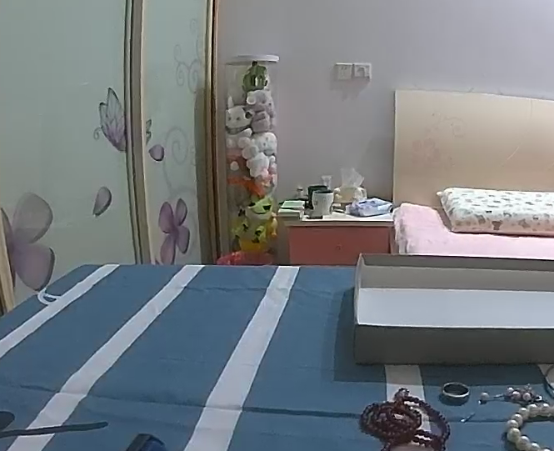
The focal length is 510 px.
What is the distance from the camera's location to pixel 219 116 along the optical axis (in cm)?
250.4

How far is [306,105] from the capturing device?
246.2cm

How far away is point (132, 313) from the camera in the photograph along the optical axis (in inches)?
21.27

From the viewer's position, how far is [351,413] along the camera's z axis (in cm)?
33.4

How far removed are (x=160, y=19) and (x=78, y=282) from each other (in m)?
1.476

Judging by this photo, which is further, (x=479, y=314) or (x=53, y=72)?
(x=53, y=72)

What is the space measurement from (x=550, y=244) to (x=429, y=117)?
86.3cm

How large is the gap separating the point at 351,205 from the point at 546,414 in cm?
199.5

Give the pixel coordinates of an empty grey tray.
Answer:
(523,343)

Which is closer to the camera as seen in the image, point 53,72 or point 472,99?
point 53,72

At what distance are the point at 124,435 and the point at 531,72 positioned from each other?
250.8 centimetres

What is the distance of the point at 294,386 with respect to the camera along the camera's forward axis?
1.235 ft

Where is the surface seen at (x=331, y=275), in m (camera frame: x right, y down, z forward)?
(0.067, 0.062, 0.632)

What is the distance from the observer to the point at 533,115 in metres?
2.218

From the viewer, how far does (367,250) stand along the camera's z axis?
219.5 centimetres

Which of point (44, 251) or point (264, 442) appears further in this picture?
point (44, 251)

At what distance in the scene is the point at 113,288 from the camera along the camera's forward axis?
62.0 centimetres

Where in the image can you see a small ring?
(455, 393)

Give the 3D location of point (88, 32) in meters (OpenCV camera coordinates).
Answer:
(-0.577, -0.575, 1.378)
